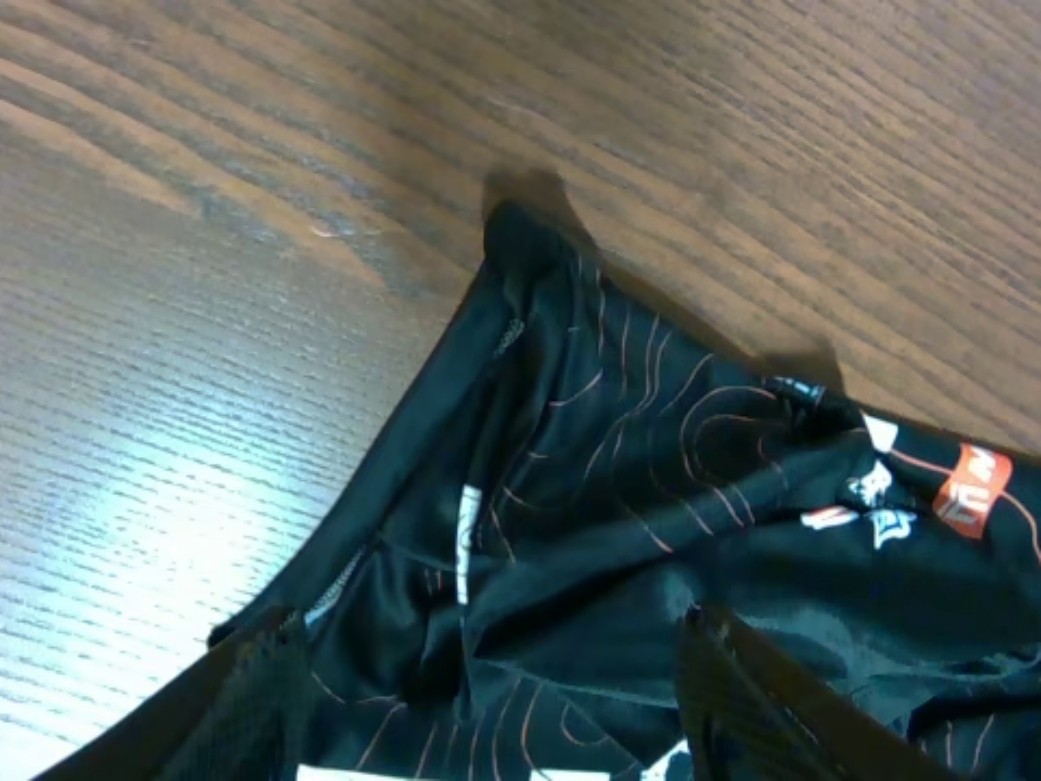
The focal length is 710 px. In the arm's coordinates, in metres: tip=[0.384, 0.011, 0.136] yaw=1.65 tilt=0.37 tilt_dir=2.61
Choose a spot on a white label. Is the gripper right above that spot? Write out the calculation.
White label: pixel (471, 500)
Spot straight below the gripper: (398, 427)
Error right in the image: about 0.023 m
Error up in the image: about -0.022 m
Image right, in the arm's axes = (cos(yaw), sin(yaw)) = (cos(1.65), sin(1.65)) = (-0.079, 0.997)
Image up, in the arm's axes = (-sin(yaw), cos(yaw)) = (-0.997, -0.079)
Move = error right * image right + error up * image up = 0.023 * (-0.079, 0.997) + (-0.022) * (-0.997, -0.079) = (0.020, 0.025) m
New position = tip + move = (0.384, 0.011) + (0.020, 0.025) = (0.404, 0.036) m
Length of the move = sqrt(0.020^2 + 0.025^2) = 0.032 m
Lined up (within 0.02 m)? 0.032 >= 0.02, so no
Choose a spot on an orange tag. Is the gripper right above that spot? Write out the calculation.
Orange tag: pixel (968, 497)
Spot straight below the gripper: (398, 427)
Error right in the image: about 0.225 m
Error up in the image: about -0.035 m
Image right, in the arm's axes = (cos(yaw), sin(yaw)) = (cos(1.65), sin(1.65)) = (-0.079, 0.997)
Image up, in the arm's axes = (-sin(yaw), cos(yaw)) = (-0.997, -0.079)
Move = error right * image right + error up * image up = 0.225 * (-0.079, 0.997) + (-0.035) * (-0.997, -0.079) = (0.017, 0.227) m
New position = tip + move = (0.384, 0.011) + (0.017, 0.227) = (0.401, 0.238) m
Length of the move = sqrt(0.017^2 + 0.227^2) = 0.228 m
Lined up (within 0.02 m)? 0.228 >= 0.02, so no
